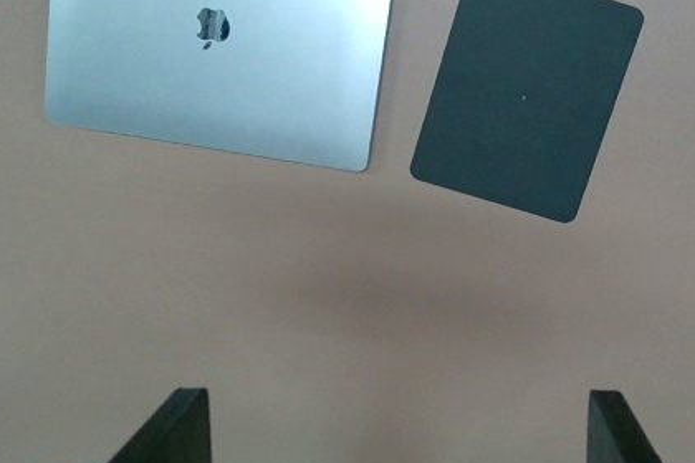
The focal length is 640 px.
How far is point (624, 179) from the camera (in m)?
0.599
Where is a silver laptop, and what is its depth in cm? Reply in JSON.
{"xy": [220, 30], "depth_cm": 57.3}
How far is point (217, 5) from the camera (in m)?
0.569
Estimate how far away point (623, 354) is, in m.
0.630
